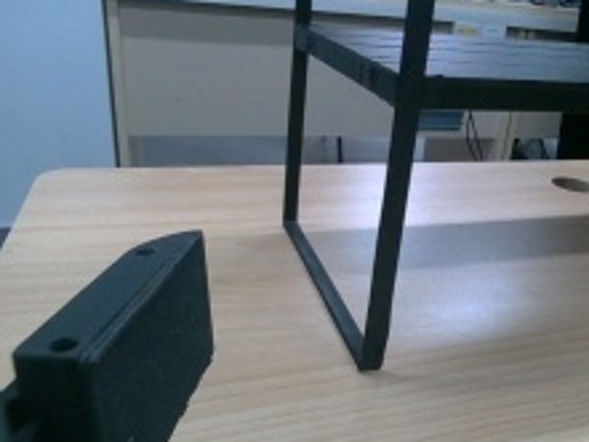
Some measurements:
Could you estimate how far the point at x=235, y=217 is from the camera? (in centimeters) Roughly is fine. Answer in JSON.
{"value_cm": 46}

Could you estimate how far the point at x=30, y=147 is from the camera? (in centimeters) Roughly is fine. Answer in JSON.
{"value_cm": 169}

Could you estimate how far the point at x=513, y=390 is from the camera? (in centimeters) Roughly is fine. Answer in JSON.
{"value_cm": 27}

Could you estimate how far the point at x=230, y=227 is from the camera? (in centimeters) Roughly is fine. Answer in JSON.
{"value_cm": 44}

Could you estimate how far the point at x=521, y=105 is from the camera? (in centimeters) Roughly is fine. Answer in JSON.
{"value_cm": 24}

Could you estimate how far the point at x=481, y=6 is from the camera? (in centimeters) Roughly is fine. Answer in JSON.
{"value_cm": 176}

